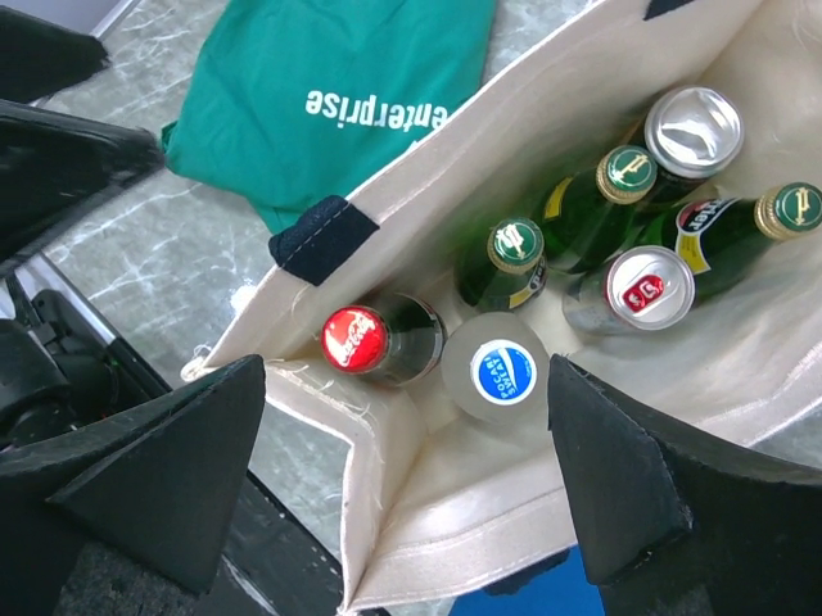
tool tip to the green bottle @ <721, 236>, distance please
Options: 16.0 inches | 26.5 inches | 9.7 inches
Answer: 9.7 inches
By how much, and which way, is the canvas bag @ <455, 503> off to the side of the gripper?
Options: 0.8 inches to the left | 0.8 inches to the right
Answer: 0.8 inches to the right
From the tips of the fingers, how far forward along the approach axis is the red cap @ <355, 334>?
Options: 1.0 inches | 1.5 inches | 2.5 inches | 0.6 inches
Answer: 1.5 inches
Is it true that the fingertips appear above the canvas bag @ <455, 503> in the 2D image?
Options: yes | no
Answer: yes
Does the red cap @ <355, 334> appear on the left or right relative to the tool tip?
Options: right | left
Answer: left
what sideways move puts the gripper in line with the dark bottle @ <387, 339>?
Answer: 0.3 inches to the left.
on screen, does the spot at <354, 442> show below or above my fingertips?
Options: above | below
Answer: below
